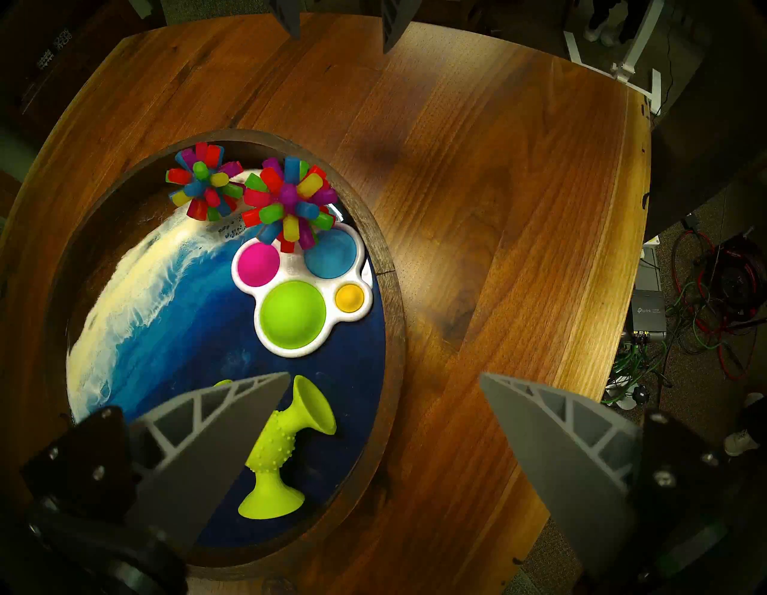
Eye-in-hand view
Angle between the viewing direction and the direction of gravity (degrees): 14 deg
